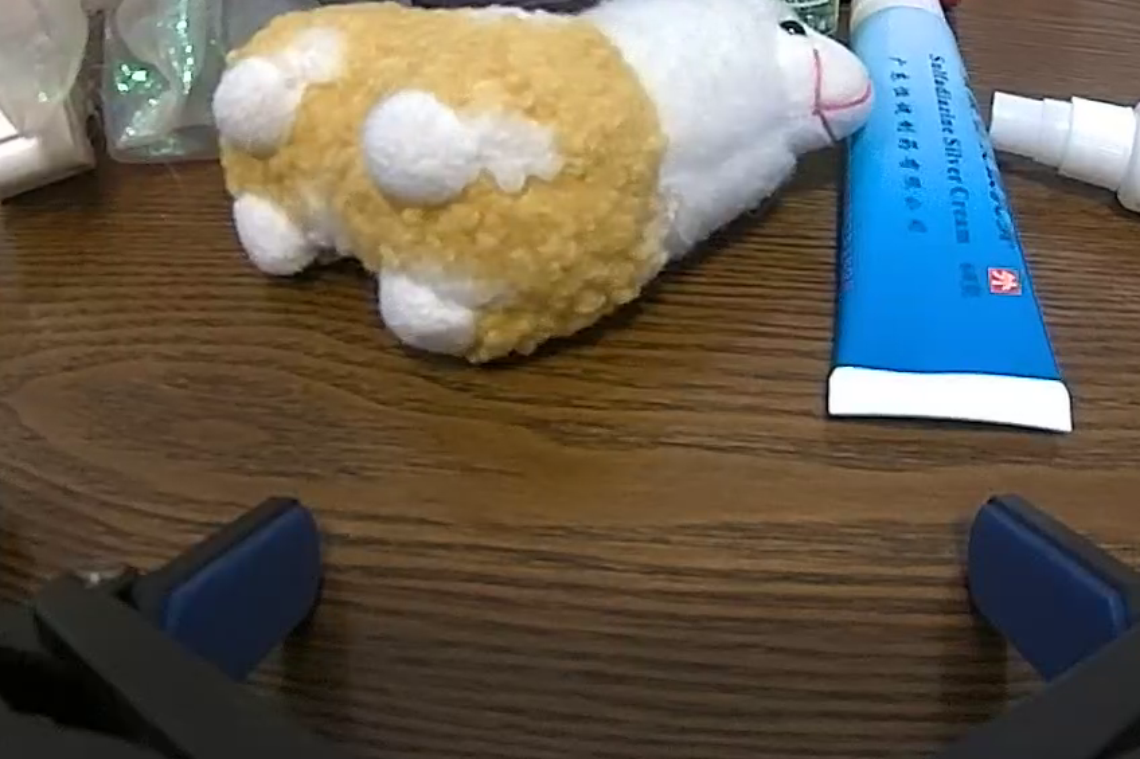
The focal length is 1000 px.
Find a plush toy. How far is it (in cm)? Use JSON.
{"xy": [514, 171], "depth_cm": 15.4}
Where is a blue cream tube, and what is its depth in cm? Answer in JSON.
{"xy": [940, 316], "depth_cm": 18.1}
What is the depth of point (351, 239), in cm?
17.5
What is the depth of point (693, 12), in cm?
19.3
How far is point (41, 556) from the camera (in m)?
0.146
